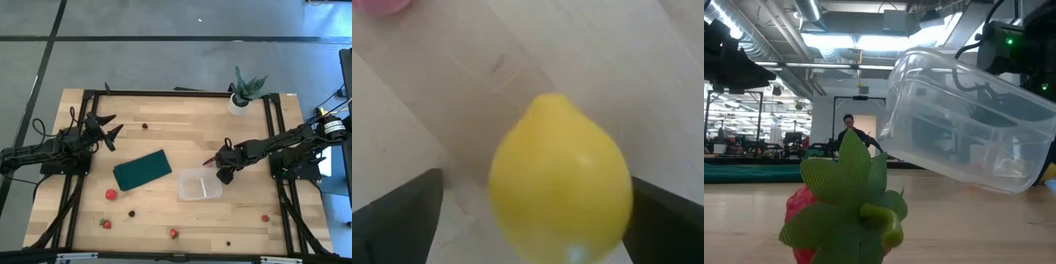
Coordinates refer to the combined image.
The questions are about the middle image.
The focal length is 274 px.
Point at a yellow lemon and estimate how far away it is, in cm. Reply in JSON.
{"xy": [559, 182], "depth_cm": 7.2}
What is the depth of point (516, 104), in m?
0.100
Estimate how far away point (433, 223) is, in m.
0.088
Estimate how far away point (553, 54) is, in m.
0.097
